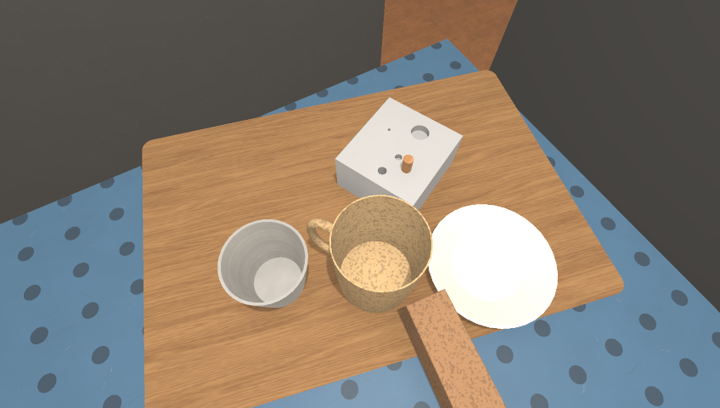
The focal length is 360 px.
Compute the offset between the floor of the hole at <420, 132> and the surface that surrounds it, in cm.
1.0
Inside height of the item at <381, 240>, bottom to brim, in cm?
11.5
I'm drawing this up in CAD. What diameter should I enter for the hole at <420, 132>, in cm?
2.4
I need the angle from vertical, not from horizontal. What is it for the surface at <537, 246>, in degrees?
58
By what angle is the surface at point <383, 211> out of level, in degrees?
89
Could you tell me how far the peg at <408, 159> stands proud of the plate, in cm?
2.2
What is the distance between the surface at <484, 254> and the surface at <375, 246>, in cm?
13.6
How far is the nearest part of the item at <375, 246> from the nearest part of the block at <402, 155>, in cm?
2.9
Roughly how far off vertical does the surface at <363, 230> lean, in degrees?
2
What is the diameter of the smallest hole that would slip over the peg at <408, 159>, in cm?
1.2
